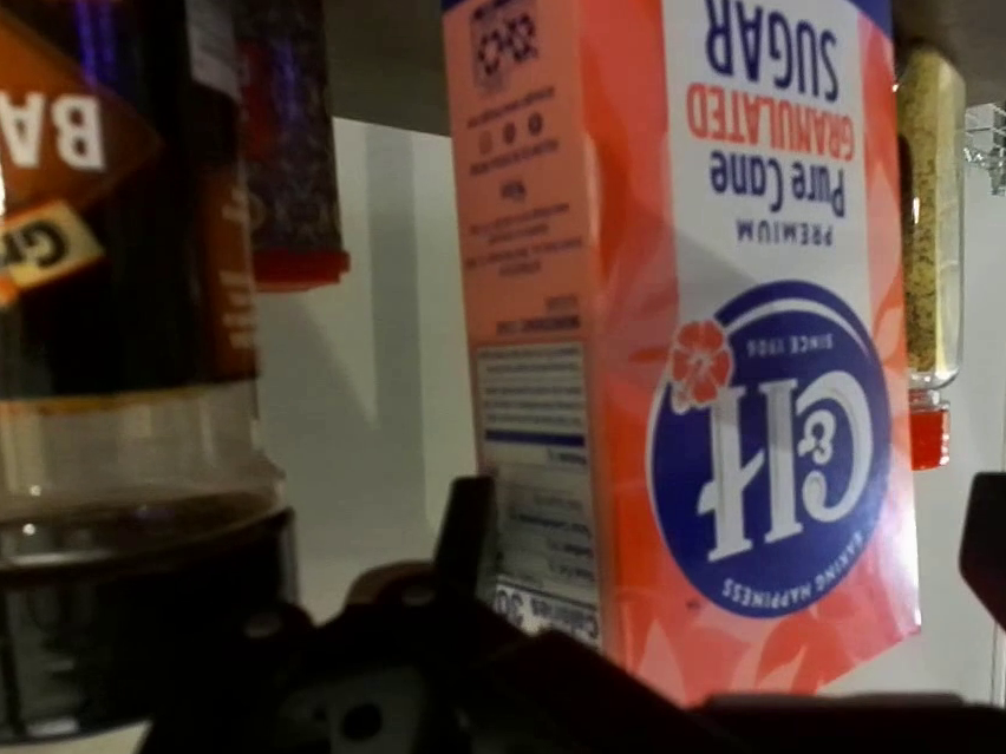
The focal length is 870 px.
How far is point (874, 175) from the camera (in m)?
0.180
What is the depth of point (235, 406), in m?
0.124
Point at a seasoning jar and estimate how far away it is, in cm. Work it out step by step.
Position in the image: (931, 84)
Opposite edges: (931, 47), (931, 469)
Span in the image = 469 − 47 = 422 px
Real span ≈ 14.5 cm
Distance from the camera = focal length × real span / span in the image = 870 × 14.5 / 422 = 29.9 cm
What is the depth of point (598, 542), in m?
0.137
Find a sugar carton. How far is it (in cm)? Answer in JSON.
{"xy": [673, 125], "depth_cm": 14.2}
